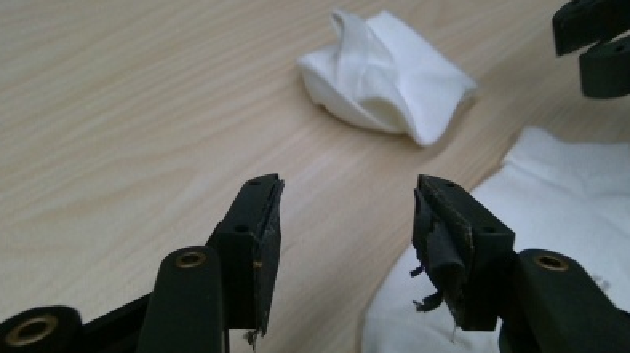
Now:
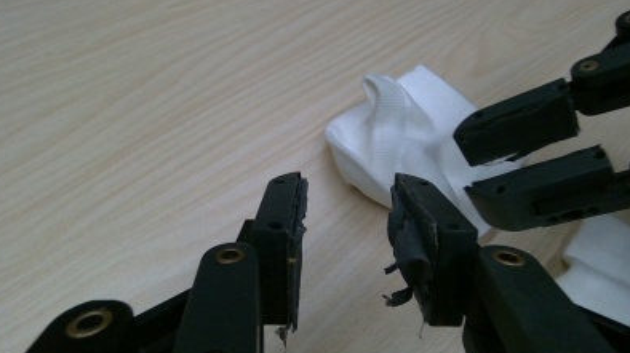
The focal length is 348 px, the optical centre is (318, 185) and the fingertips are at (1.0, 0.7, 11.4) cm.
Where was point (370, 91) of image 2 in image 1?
[336, 25]
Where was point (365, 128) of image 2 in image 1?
[333, 61]
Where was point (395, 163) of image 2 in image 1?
[357, 81]
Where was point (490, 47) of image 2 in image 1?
[451, 4]
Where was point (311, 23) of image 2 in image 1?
out of view
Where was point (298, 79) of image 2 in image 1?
[274, 24]
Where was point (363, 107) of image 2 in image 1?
[332, 46]
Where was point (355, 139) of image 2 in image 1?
[324, 69]
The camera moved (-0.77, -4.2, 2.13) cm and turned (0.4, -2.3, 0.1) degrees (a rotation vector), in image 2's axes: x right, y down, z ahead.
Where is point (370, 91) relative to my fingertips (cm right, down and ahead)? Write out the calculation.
Same point in image 1: (336, 25)
Lens distortion: small
Corrected for the turn = (336, 25) rotated by (-0.4, 2.3, -0.1) degrees = (350, 27)
Parallax in y = 27 − 91 = -64 px
Pixels from centre = 27 − 185 = -158 px
Depth = (focal length × move down − pixels from centre × move ahead) ÷ parallax = (348 × (-4.2) − (-158) × 2.13) ÷ (-64) = (-1461.6 − (-336.54)) ÷ (-64) = -1125.06 ÷ (-64) = 17.6 cm
Right of the camera = (x − centre x) × depth ÷ focal length = (370 − 318) × 17.6 ÷ 348 = 2.6 cm
Down from the camera = (y − centre y) × depth ÷ focal length = (91 − 185) × 17.6 ÷ 348 = -4.8 cm
From the fingertips = (right, down, depth) − fingertips = (2.6, -4.8, 17.6) − (1.0, 0.7, 11.4) = (1.6, -5.5, 6.2) cm
Between the fingers? no
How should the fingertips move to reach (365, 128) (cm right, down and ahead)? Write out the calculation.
Same point in image 1: (333, 61)
Lens distortion: small
Corrected for the turn = (333, 61) rotated by (-0.4, 2.3, -0.1) degrees = (347, 63)
Parallax in y = 63 − 128 = -65 px
Pixels from centre = 63 − 185 = -122 px
Depth = (focal length × move down − pixels from centre × move ahead) ÷ parallax = (348 × (-4.2) − (-122) × 2.13) ÷ (-65) = (-1461.6 − (-259.86)) ÷ (-65) = -1201.74 ÷ (-65) = 18.5 cm
Right of the camera = (x − centre x) × depth ÷ focal length = (365 − 318) × 18.5 ÷ 348 = 2.5 cm
Down from the camera = (y − centre y) × depth ÷ focal length = (128 − 185) × 18.5 ÷ 348 = -3.0 cm
From the fingertips = (right, down, depth) − fingertips = (2.5, -3.0, 18.5) − (1.0, 0.7, 11.4) = (1.5, -3.7, 7.1) cm
Between the fingers? no
